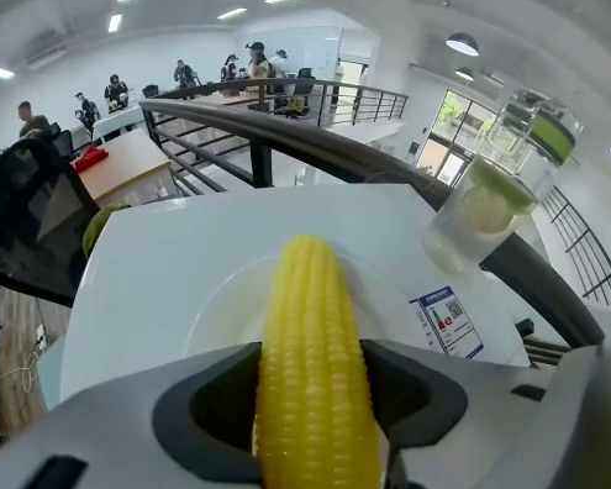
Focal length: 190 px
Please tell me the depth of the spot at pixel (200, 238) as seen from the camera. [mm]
about 169 mm
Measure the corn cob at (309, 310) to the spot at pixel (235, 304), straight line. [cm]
about 6.7 cm
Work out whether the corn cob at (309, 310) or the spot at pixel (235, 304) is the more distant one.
the spot at pixel (235, 304)
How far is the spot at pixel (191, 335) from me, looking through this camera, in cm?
about 11.2 cm
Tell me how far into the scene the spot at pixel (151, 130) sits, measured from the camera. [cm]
about 115.2 cm
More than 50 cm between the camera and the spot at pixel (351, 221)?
no
